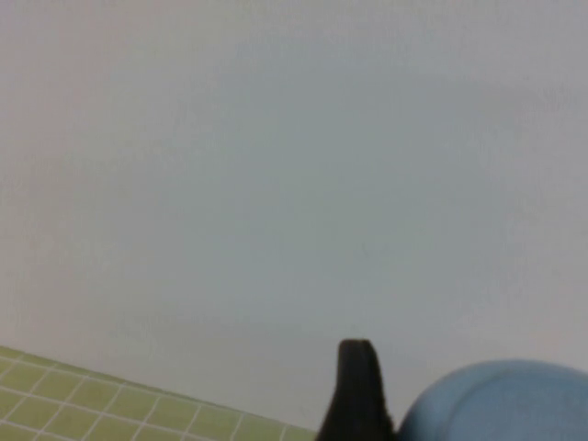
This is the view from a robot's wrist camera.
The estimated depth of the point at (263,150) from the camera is 44cm.
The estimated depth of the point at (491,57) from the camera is 36cm.
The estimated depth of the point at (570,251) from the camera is 40cm.
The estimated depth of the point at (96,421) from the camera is 60cm.
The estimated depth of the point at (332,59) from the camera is 39cm.
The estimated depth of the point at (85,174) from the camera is 51cm.
